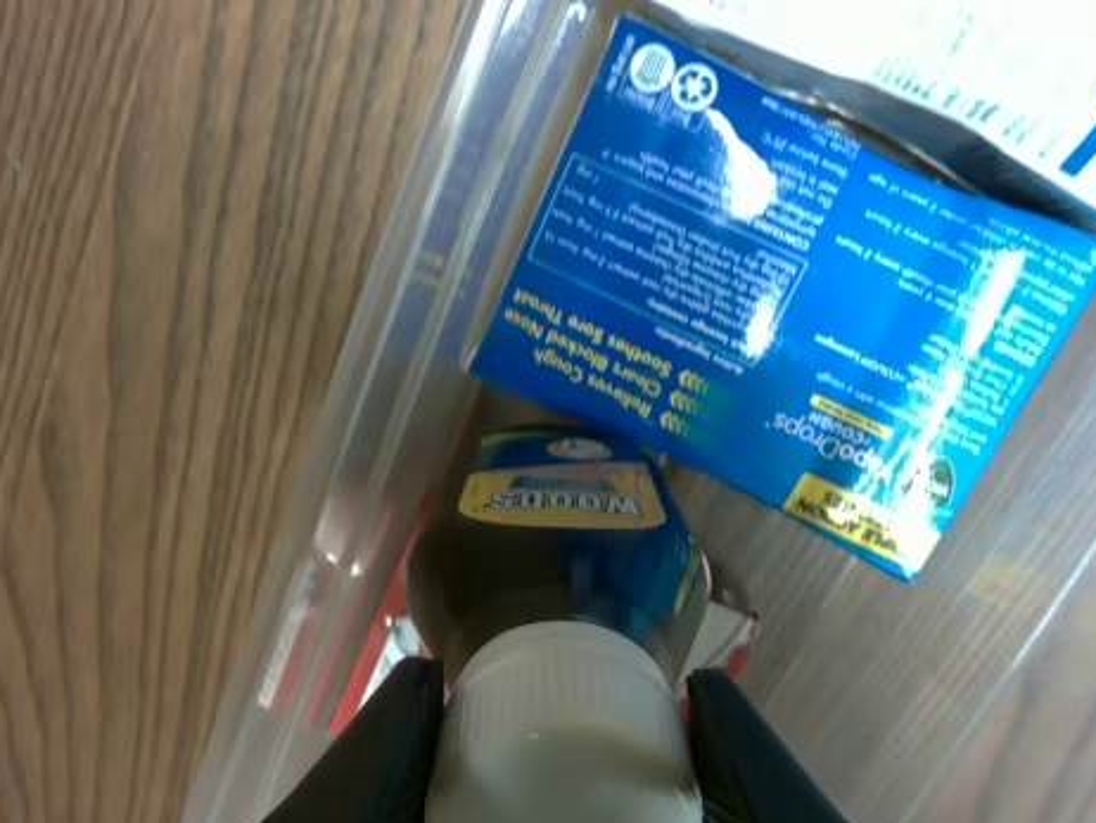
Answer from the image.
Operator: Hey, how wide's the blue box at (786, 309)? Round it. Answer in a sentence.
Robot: For the blue box at (786, 309), the width is 0.07 meters.
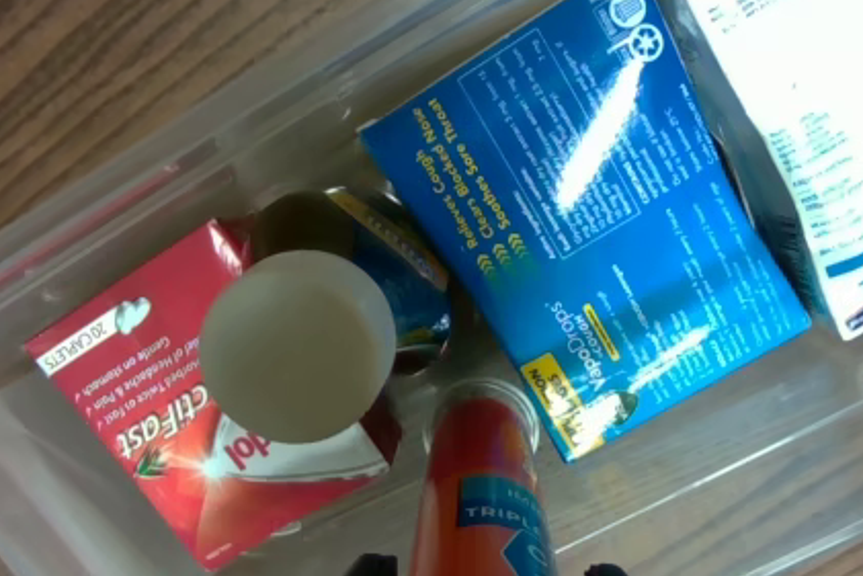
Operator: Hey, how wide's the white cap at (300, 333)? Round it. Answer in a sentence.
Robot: For the white cap at (300, 333), the width is 0.03 meters.
